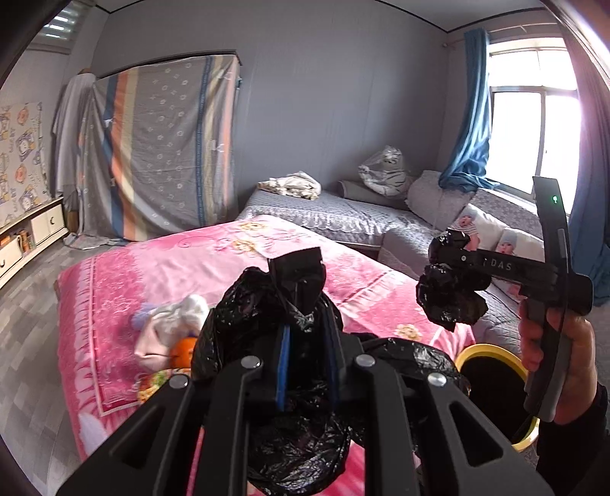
* **deeper of the spot at pixel column 430, row 218 and the black plastic trash bag at column 297, row 450:** The spot at pixel column 430, row 218.
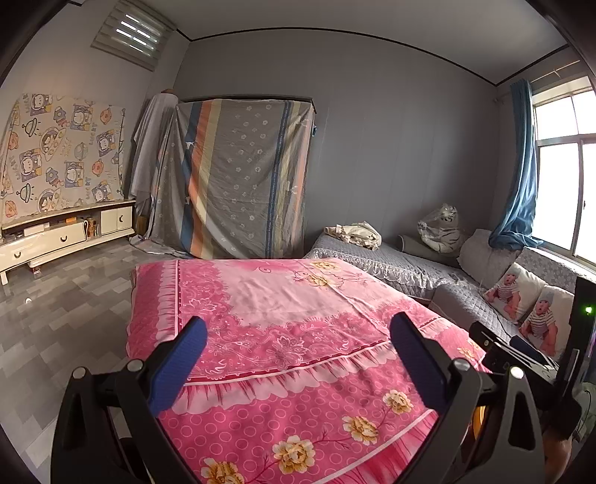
* **deeper of the pink floral cloth at column 283, row 298 and the cloth-draped cabinet at column 238, row 175:** The cloth-draped cabinet.
